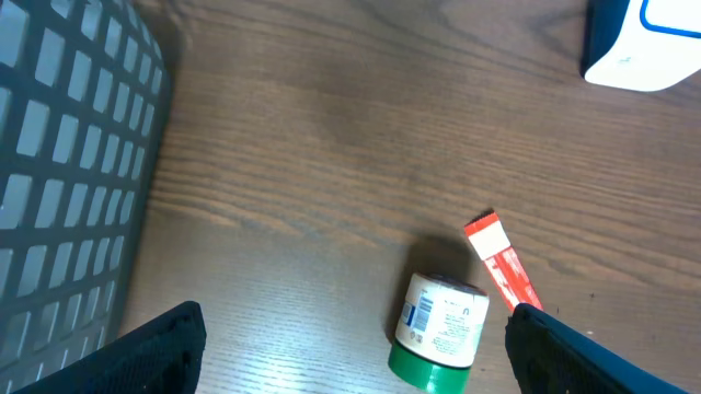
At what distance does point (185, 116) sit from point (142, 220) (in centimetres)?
10.6

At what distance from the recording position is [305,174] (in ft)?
1.120

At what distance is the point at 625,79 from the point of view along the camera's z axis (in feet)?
1.136

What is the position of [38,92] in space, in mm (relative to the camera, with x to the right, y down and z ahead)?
(-152, -51, 170)

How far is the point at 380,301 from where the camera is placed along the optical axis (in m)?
0.336

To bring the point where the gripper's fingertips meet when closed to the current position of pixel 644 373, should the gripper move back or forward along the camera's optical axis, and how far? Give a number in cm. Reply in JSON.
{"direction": "back", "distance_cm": 3.5}

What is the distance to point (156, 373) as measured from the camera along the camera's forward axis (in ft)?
0.249

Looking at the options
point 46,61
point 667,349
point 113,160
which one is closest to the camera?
point 46,61

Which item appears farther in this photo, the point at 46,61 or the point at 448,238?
the point at 448,238

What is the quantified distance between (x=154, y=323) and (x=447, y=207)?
300 millimetres

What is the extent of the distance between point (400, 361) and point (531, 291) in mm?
151

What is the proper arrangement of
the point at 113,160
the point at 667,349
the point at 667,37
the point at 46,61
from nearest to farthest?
the point at 46,61, the point at 113,160, the point at 667,37, the point at 667,349

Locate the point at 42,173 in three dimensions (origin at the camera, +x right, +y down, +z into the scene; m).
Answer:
(-0.160, -0.012, 0.181)

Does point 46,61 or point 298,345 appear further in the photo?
point 298,345

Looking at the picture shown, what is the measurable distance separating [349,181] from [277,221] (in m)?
0.079

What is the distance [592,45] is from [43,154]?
45.3cm

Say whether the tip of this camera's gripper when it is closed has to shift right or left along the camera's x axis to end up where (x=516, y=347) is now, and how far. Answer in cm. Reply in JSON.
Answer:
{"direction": "right", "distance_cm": 4.3}

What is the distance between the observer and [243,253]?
0.333m

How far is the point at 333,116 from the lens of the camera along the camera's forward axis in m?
0.347

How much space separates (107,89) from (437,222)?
0.925ft

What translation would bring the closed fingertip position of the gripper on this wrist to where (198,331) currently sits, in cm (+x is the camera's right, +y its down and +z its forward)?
(-4.1, 0.2, 0.0)

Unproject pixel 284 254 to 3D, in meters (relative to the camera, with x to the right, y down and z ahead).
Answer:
(-0.065, 0.054, 0.335)

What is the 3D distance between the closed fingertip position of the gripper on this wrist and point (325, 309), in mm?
249

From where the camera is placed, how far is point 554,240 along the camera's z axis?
0.349 metres

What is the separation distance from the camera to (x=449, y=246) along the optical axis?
343 mm

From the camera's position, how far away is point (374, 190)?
34.3 cm

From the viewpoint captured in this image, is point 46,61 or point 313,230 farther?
point 313,230
